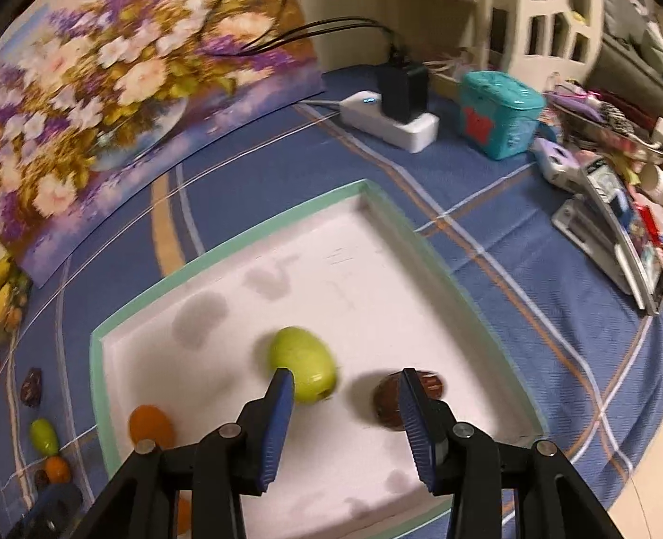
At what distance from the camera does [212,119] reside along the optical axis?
1.120 ft

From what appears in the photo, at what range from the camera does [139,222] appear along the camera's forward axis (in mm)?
298

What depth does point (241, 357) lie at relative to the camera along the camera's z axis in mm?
194

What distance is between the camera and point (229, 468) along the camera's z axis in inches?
2.25

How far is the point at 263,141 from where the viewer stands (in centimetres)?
33.3

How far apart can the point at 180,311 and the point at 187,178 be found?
0.191 metres

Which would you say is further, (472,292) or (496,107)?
(496,107)

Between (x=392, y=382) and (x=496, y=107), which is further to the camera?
(x=496, y=107)

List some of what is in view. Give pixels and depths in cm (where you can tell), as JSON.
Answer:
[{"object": "white tray", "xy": [383, 279], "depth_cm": 20.9}, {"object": "green fruit", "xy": [303, 365], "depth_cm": 14.9}, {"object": "brown fruit", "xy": [392, 400]}]

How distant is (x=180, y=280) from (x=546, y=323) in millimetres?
289

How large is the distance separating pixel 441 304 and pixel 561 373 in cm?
10.5

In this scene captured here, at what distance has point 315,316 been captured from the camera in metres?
0.202

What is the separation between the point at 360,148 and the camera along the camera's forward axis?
29.7cm

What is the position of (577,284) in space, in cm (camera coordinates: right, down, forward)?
(20.5, 0.5, 17.9)

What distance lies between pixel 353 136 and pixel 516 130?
0.181 meters

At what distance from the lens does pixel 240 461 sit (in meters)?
0.063

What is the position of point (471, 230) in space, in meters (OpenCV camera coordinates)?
(0.115, -0.035, 0.221)

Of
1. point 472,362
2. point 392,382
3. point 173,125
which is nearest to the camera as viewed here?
point 392,382
